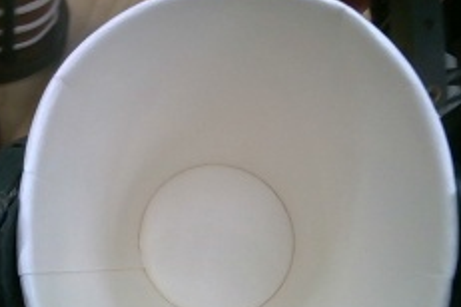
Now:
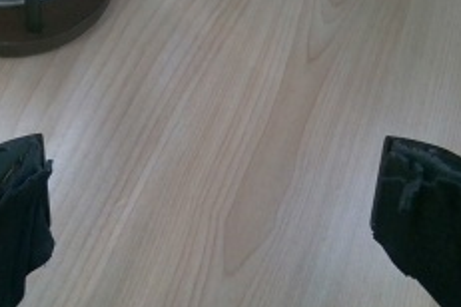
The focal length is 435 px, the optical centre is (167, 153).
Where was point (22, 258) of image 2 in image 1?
on the gripper
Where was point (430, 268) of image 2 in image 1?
on the gripper
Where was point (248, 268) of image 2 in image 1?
out of view
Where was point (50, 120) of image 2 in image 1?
out of view
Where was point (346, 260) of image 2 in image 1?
out of view
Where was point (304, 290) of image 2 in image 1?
out of view
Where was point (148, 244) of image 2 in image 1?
out of view
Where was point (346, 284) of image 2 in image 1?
out of view
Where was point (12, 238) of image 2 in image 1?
on the gripper
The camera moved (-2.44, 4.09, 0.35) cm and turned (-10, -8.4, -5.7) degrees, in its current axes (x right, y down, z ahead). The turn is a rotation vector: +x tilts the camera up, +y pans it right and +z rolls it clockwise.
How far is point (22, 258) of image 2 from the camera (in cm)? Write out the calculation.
Same point in image 1: it moves with the camera, so can't triangulate
Estimated depth ≈ 8.4 cm
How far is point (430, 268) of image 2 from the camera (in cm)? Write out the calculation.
Same point in image 1: it moves with the camera, so can't triangulate
Estimated depth ≈ 7.6 cm
